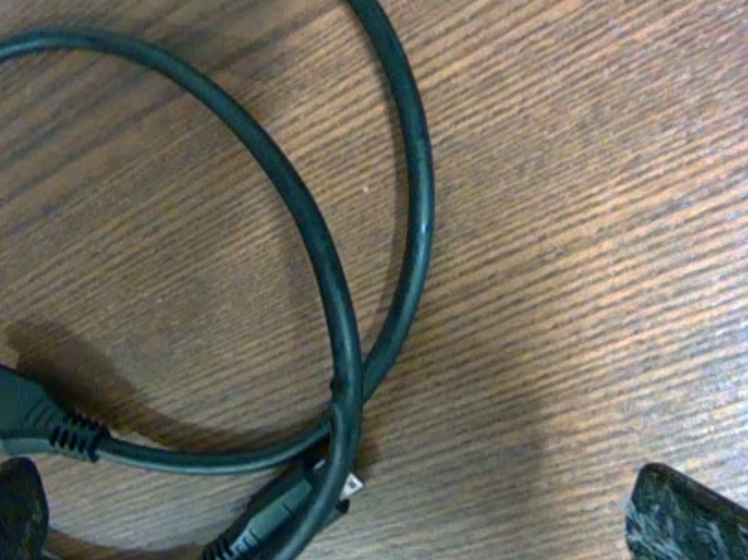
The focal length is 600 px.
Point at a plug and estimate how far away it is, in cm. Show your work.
Position in the image: (0, 411)
Endpoints: (3, 449), (29, 381)
Apparent span = sqrt((29 - 3)^2 + (449 - 381)^2) = 73 px
Real span: about 1.9 cm
Depth = focal length * real span / apparent span = 600 * 1.9 / 73 = 15.6 cm
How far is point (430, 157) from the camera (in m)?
0.129
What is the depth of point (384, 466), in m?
0.138
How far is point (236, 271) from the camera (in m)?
0.150
